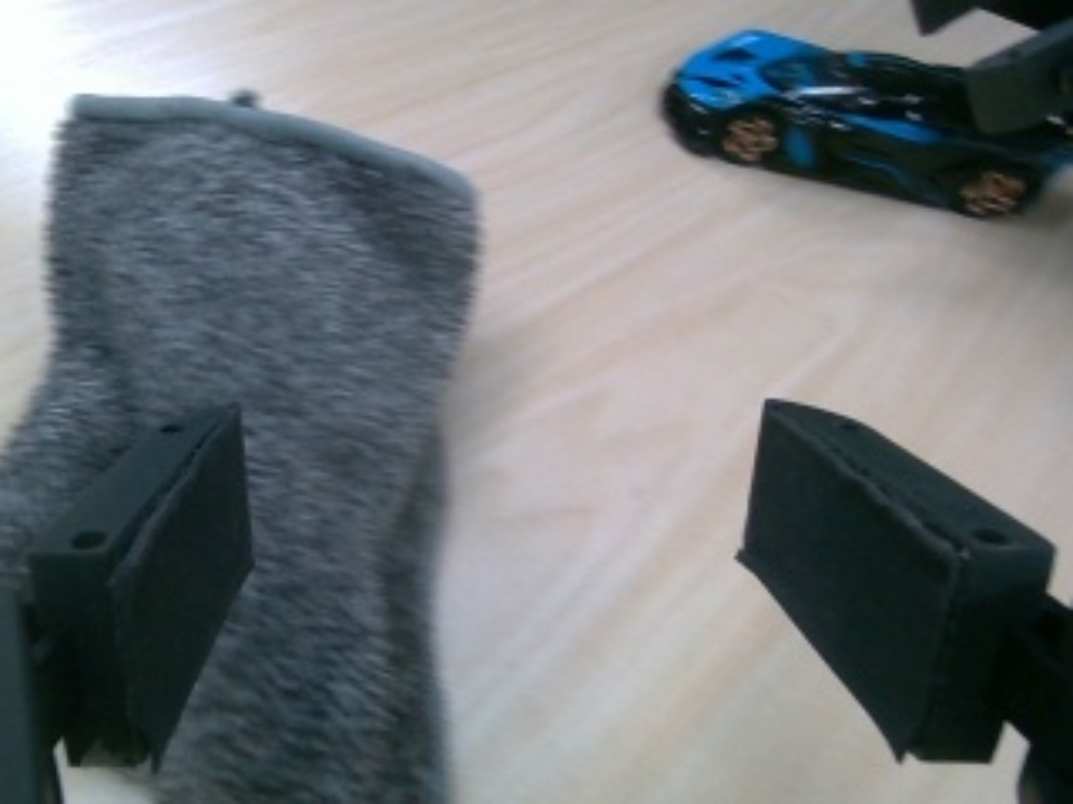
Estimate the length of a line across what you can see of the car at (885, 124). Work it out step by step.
True size ≈ 14.2 cm
Edge pixels: (673, 77), (1069, 165)
Apparent size = √((1069 - 673)² + (165 - 77)²) = 406 px
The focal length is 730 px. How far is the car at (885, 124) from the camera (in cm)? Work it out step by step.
Distance from the camera = focal length × true size / apparent size = 730 × 14.2 / 406 = 25.5 cm
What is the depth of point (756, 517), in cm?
9.8
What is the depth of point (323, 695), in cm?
13.5
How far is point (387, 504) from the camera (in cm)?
15.8
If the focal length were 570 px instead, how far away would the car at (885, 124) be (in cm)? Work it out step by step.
Distance from the camera = focal length × true size / apparent size = 570 × 14.2 / 406 = 19.9 cm
